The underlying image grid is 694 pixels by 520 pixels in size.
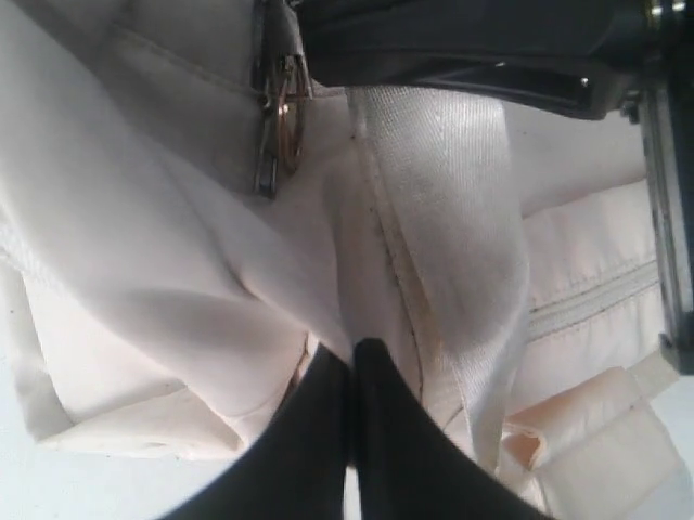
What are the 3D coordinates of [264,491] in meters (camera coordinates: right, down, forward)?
(-0.010, 0.030, 0.064)

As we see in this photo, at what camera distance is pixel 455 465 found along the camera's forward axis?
0.234ft

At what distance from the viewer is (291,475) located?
6.8 cm

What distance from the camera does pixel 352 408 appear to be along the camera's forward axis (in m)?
0.10

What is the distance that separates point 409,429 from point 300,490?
22mm

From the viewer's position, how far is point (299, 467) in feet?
0.23

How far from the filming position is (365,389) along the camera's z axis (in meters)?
0.09

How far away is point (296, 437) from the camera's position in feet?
0.26

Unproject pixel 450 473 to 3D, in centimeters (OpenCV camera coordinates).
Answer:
(1.4, 3.1, 6.9)

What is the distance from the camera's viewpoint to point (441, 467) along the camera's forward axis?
71 millimetres

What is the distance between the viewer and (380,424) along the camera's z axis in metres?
0.08

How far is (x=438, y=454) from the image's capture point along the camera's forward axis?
0.243 feet

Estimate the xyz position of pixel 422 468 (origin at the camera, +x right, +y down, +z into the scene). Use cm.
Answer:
(1.0, 3.0, 7.0)
